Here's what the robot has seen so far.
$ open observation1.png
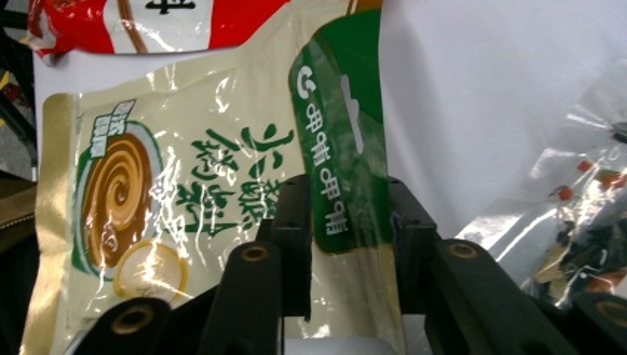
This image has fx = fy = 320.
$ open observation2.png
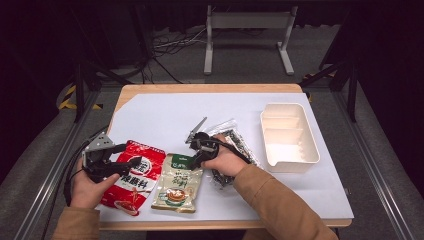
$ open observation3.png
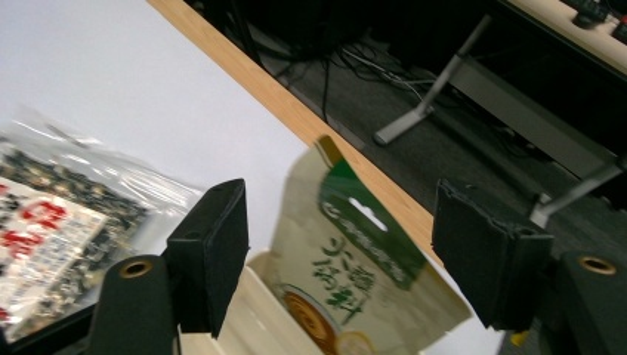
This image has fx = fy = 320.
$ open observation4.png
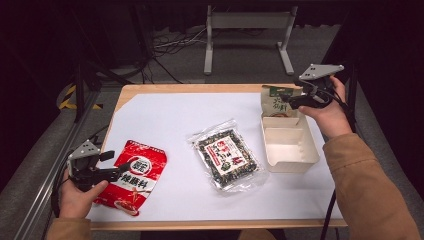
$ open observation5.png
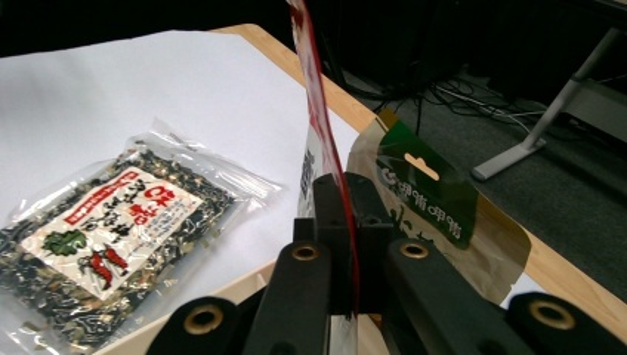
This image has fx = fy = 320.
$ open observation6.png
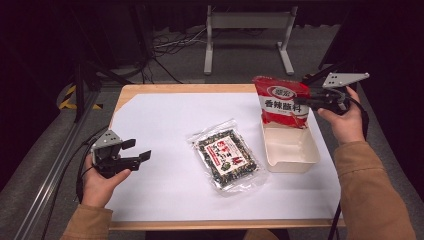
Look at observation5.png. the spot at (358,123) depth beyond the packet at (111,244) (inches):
8.3
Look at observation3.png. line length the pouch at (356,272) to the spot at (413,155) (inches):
55.9
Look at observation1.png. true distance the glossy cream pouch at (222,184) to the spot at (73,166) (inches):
3.2
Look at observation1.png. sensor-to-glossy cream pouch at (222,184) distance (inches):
5.3
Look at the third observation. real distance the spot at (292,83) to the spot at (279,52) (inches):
8.4
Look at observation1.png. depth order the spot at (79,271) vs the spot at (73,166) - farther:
spot at (73,166)
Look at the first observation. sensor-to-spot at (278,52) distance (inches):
5.8
